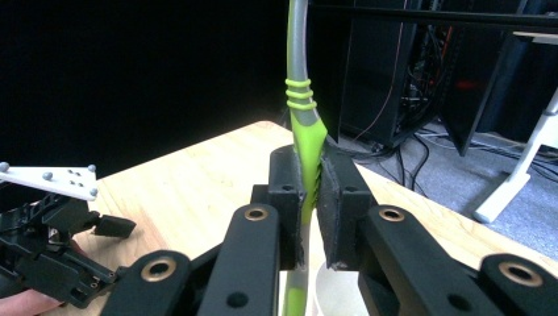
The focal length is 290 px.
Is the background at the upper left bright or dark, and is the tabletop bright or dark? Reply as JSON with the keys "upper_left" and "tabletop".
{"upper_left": "dark", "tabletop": "bright"}
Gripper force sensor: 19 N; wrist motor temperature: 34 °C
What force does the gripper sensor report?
19 N
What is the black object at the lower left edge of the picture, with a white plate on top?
It looks like part of another gripper or robotic device.
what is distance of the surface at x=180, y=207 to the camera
411 mm
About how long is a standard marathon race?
About 42.2 kilometres
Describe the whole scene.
A black two-fingered gripper holds a long green and grey object upright over a light wooden table, with a white rounded object just below it. Another black mechanical device is at the left. Behind the table are dark equipment cabinets, cables and a white furniture leg on a grey floor.
